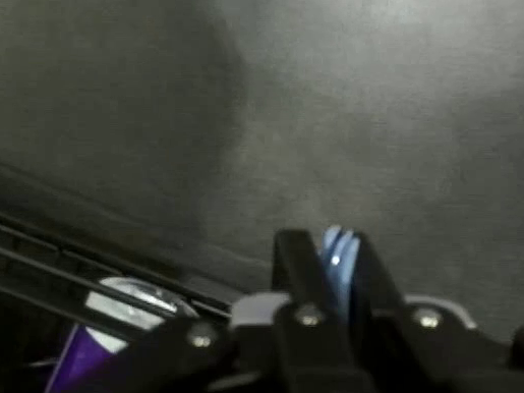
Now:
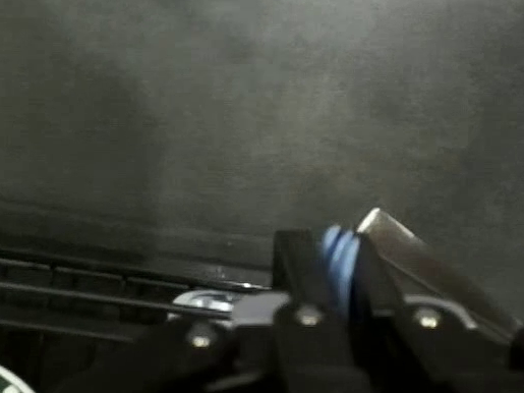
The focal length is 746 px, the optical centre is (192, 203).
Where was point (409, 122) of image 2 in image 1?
[381, 165]
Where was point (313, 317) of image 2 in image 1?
on the gripper
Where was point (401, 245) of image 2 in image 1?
hidden
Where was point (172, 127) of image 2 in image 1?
[147, 118]
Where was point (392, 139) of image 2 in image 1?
[360, 178]
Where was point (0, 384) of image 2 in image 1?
out of view
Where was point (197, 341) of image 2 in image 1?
on the gripper
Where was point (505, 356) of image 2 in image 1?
on the gripper
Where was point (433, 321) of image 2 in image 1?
on the gripper
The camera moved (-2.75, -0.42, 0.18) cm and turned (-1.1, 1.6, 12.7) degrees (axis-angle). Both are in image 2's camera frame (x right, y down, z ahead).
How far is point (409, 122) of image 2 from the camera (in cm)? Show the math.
Same point in image 1: (381, 165)
Lens distortion: small
With the camera's turn undone = (381, 165) rotated by (1.1, -1.6, -12.7) degrees = (345, 113)
Disparity in x = 345 - 409 = -64 px
Pixels from centre = 345 - 192 = 153 px
Depth = (focal length · move right - pixels from centre · move ahead) / disparity = (746 · (-2.75) - 153 · 0.18) / (-64) = (-2051.5 - 27.54) / (-64) = -2079.04 / (-64) = 32.5 cm
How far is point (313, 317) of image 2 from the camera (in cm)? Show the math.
Same point in image 1: it moves with the camera, so can't triangulate
Estimated depth ≈ 12.6 cm
